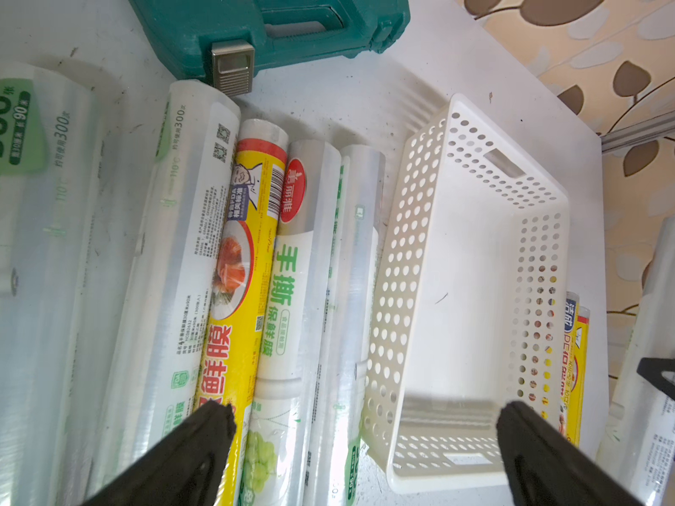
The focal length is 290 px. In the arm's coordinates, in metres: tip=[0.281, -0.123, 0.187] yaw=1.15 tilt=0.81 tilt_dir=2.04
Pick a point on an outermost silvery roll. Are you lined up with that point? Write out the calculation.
Outermost silvery roll: at (160, 335)
Where the gripper would land, going straight down: (259, 347)
Gap right in the picture ≈ -0.062 m
Gap up in the picture ≈ 0.015 m
Picture right, in the arm's axes = (cos(yaw), sin(yaw)) = (cos(1.15), sin(1.15)) = (0.408, 0.913)
Picture up, in the arm's axes = (-sin(yaw), cos(yaw)) = (-0.913, 0.408)
Move = gap right · picture right + gap up · picture up = -0.062 · (0.408, 0.913) + 0.015 · (-0.913, 0.408) = (-0.039, -0.050) m
New position = tip + move = (0.281, -0.123) + (-0.039, -0.050) = (0.242, -0.173) m
Distance to move = √((-0.039)² + (-0.050)²) = 0.063 m
Lined up (within 0.02 m)? 0.063 ≥ 0.02, so no
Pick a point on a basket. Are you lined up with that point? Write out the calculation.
Basket: at (470, 282)
Where the gripper would land, going straight down: (259, 347)
Gap right in the picture ≈ 0.280 m
Gap up in the picture ≈ 0.050 m
Picture right, in the arm's axes = (cos(yaw), sin(yaw)) = (cos(1.15), sin(1.15)) = (0.408, 0.913)
Picture up, in the arm's axes = (-sin(yaw), cos(yaw)) = (-0.913, 0.408)
Move = gap right · picture right + gap up · picture up = 0.280 · (0.408, 0.913) + 0.050 · (-0.913, 0.408) = (0.069, 0.276) m
New position = tip + move = (0.281, -0.123) + (0.069, 0.276) = (0.350, 0.153) m
Distance to move = √(0.069² + 0.276²) = 0.284 m
Lined up (within 0.02 m)? 0.284 ≥ 0.02, so no
